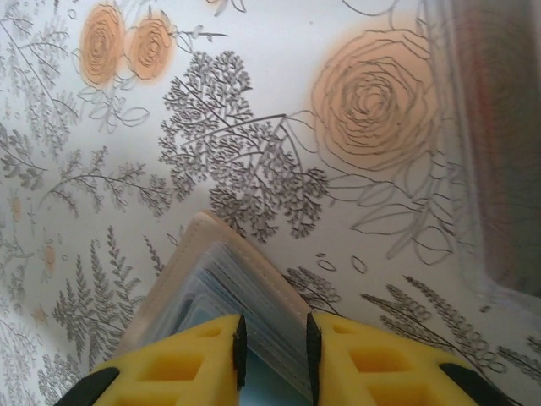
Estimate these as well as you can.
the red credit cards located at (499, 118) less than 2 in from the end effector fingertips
no
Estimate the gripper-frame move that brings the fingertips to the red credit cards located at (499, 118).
right: 2.0 in, up: 2.3 in, forward: 0.3 in
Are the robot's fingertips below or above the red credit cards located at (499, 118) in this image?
below
